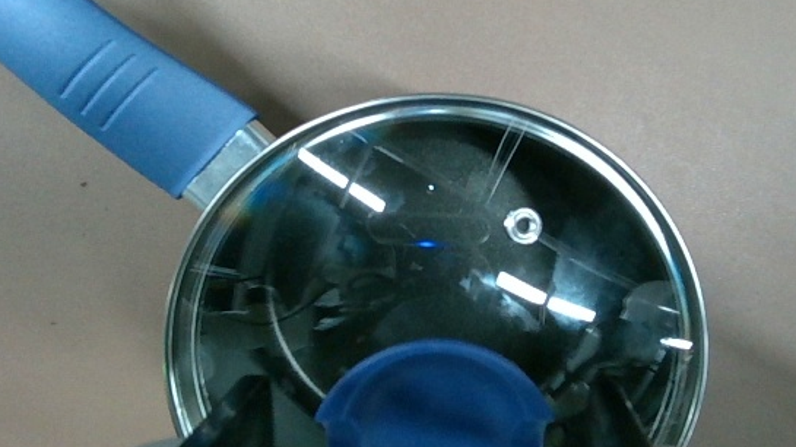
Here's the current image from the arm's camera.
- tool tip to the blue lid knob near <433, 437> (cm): 3
